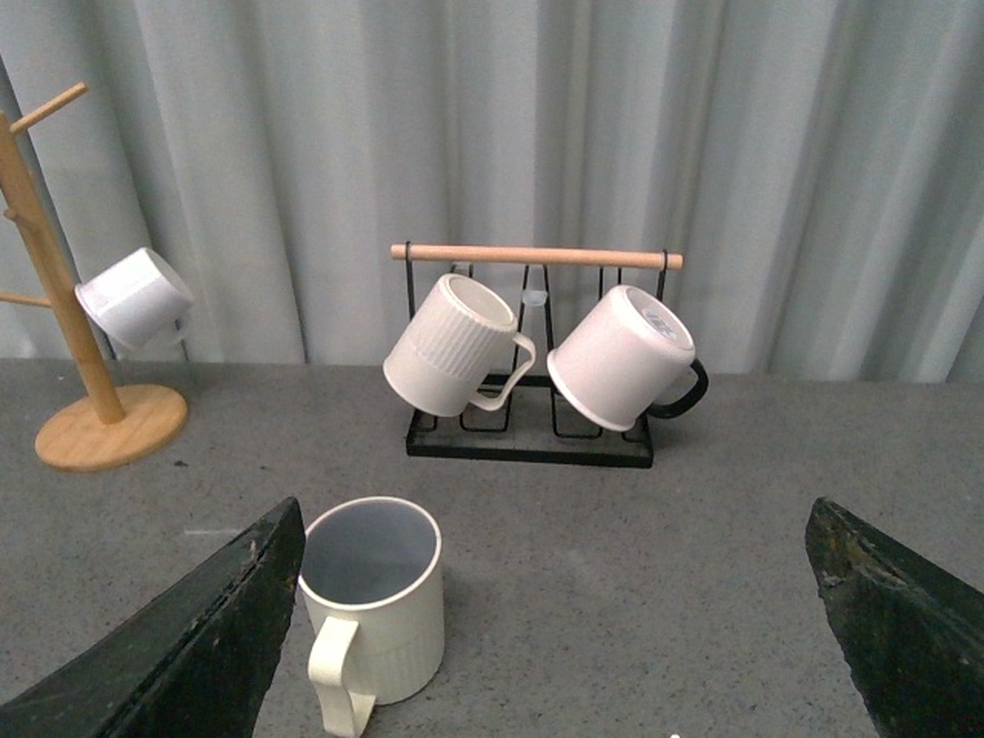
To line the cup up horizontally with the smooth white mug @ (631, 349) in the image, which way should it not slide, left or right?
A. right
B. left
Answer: B
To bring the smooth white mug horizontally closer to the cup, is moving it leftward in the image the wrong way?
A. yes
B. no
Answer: B
